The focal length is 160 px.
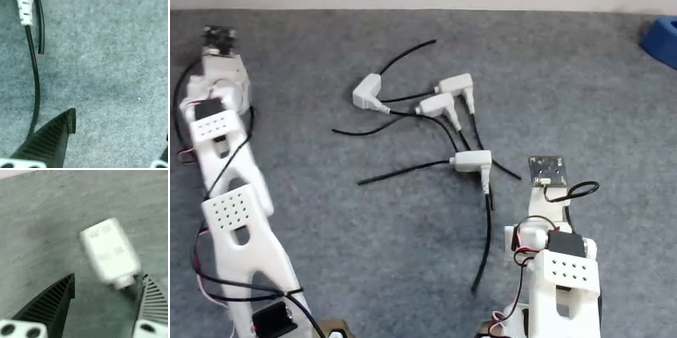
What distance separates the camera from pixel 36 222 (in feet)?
0.552

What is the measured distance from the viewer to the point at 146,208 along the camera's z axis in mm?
132

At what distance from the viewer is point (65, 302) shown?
4.14 inches

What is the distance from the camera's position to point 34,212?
0.574ft

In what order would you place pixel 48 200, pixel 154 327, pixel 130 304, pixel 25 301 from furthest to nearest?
pixel 48 200, pixel 25 301, pixel 130 304, pixel 154 327

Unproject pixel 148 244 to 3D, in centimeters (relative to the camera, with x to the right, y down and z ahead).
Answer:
(4.8, -0.7, 12.0)

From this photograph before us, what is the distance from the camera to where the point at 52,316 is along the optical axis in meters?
0.086

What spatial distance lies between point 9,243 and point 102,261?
0.107 metres

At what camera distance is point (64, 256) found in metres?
0.142

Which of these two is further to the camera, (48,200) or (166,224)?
(48,200)

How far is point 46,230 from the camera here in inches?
6.31

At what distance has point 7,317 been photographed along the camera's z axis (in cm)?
13.9

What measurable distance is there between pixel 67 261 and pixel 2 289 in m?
0.071

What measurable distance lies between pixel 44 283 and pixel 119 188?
0.363 ft

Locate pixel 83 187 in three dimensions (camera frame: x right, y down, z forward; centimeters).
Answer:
(0.0, -6.8, 16.4)

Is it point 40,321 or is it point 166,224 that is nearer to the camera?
point 40,321

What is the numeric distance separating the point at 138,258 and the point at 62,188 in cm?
11.3

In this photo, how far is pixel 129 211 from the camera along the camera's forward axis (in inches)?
5.35

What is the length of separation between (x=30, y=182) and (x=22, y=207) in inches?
1.46

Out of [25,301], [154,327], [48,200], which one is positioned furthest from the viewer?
[48,200]

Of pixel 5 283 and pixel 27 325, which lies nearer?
pixel 27 325

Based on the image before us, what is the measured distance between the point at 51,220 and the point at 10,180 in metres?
0.106

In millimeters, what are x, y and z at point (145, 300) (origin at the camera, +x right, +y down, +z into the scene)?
(35, 27, 93)
